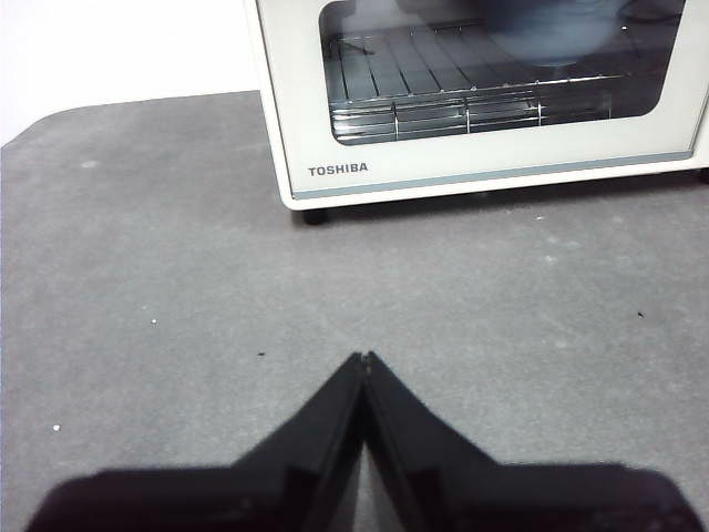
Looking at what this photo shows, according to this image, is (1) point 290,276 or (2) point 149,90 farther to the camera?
(2) point 149,90

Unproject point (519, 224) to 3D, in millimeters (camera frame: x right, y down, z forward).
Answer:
(114, -31, 367)

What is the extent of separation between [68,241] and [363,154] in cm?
24.1

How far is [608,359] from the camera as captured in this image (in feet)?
0.854

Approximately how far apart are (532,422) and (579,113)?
0.218m

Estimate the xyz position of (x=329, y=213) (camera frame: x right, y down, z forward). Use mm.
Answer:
(-26, -42, 398)

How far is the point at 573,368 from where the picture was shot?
0.843 feet

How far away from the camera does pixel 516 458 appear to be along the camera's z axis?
219mm

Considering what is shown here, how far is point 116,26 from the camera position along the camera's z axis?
2.012 feet

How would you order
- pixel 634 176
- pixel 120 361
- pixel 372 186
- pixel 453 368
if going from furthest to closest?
1. pixel 634 176
2. pixel 372 186
3. pixel 120 361
4. pixel 453 368

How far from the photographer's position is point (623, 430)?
0.743 feet

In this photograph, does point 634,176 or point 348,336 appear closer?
point 348,336

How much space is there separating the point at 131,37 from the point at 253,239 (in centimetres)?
41.3

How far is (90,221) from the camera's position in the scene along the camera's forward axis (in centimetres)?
41.7

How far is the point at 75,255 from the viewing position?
375 millimetres

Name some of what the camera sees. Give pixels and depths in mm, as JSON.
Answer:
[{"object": "blue bowl", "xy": [550, 31], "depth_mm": 312}]

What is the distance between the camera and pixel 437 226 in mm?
373

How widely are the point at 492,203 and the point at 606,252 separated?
0.308 ft
